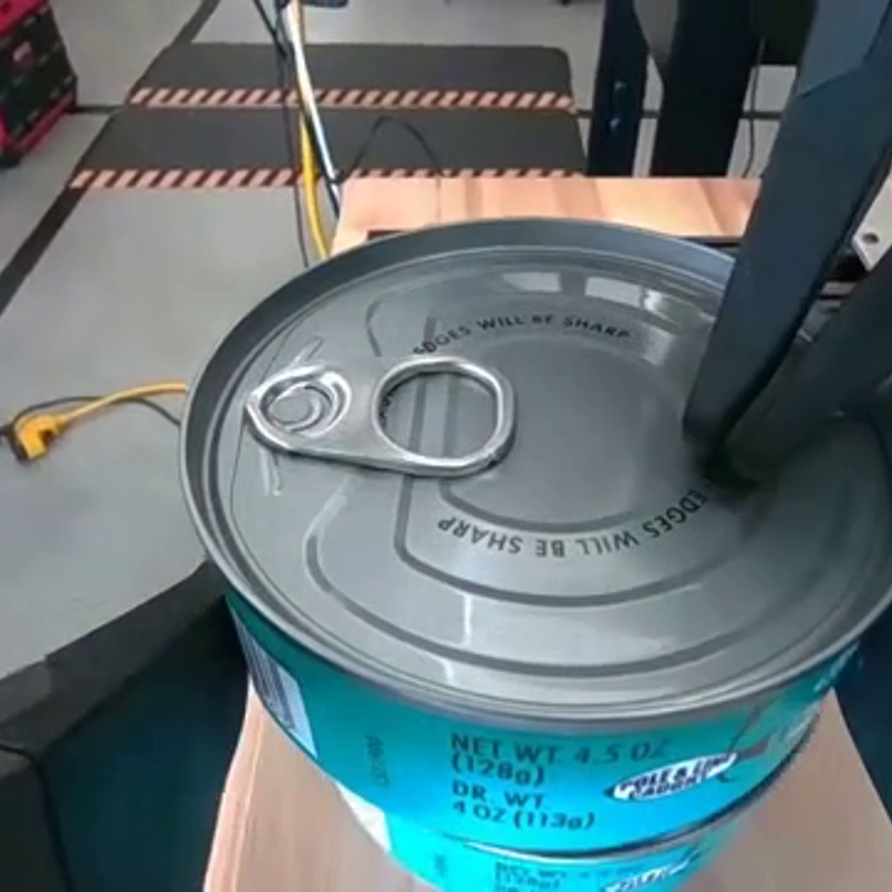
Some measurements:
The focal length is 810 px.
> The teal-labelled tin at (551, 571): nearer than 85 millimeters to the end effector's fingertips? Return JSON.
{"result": true}
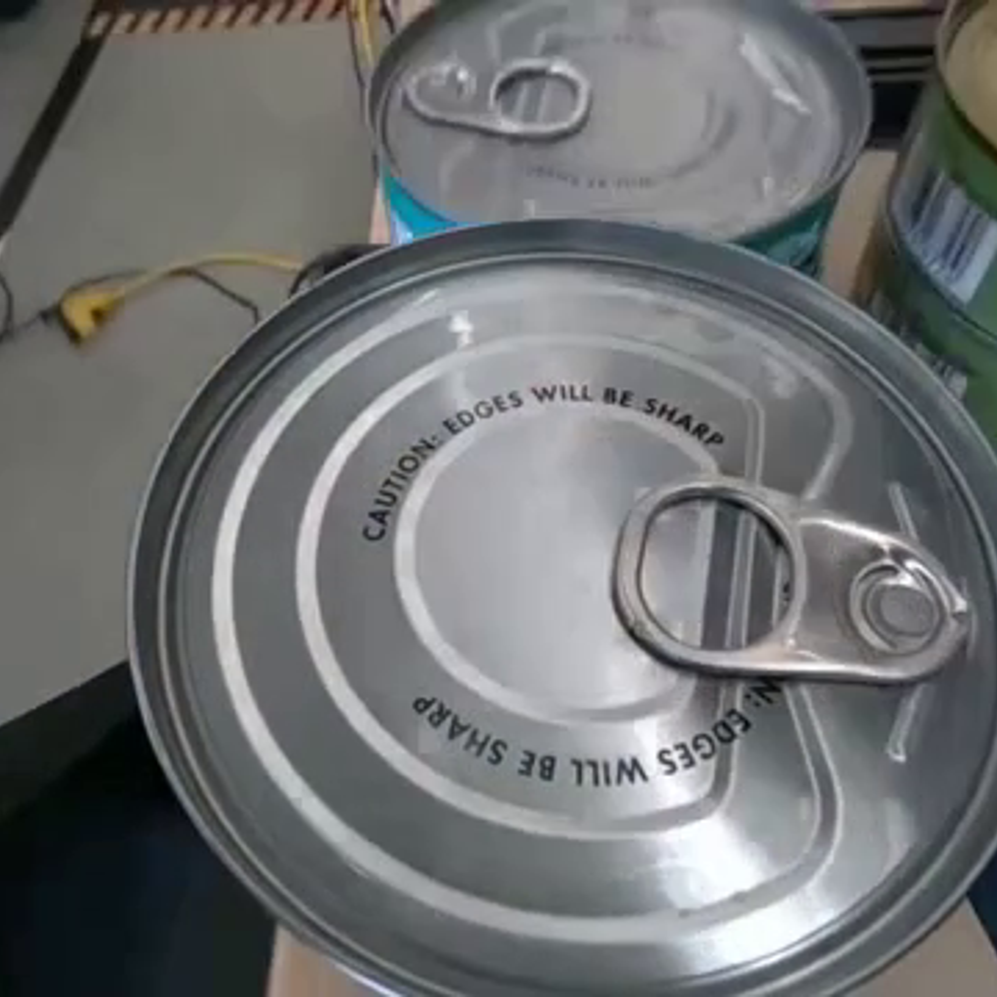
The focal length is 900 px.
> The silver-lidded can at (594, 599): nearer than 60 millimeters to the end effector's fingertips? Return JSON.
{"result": true}
